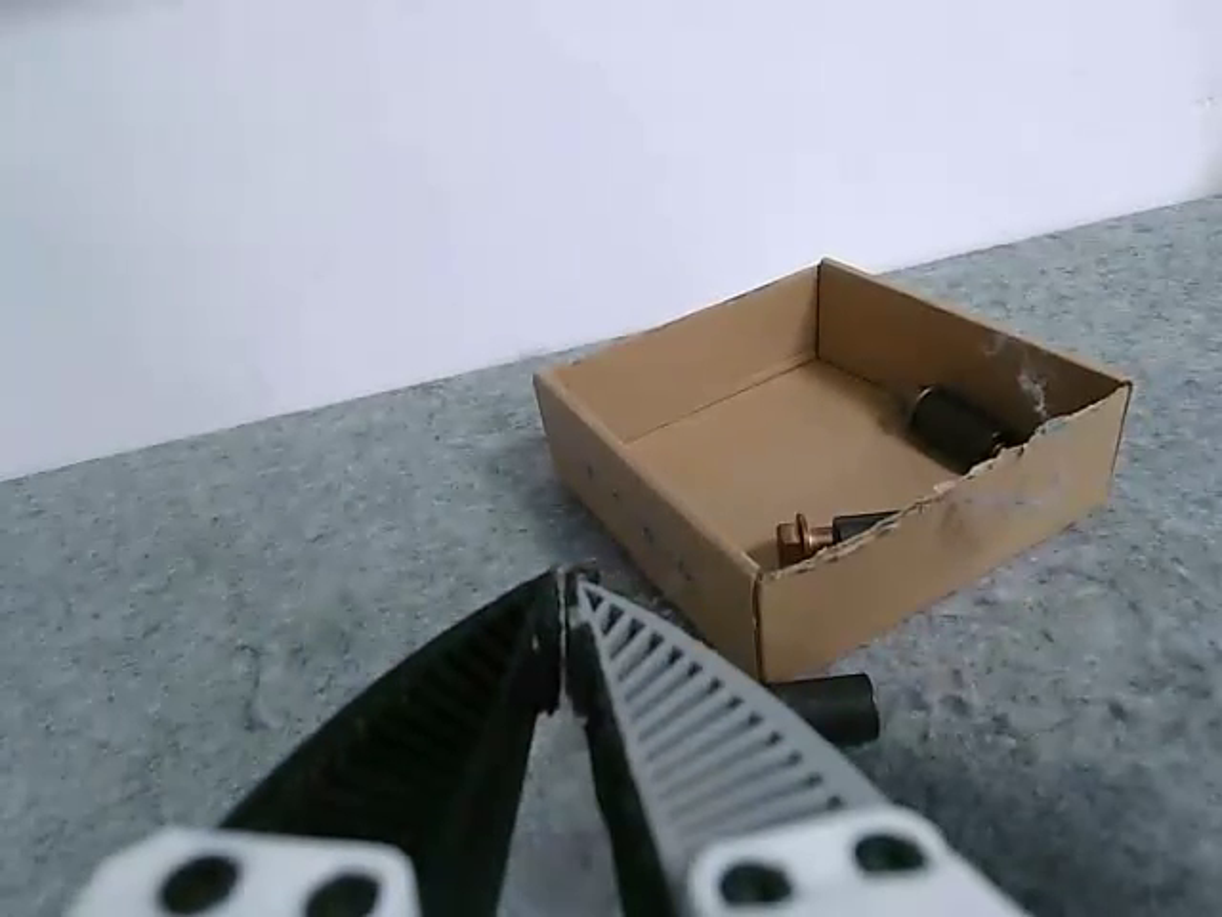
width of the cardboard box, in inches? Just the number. 6.2
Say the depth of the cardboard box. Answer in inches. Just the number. 15.2
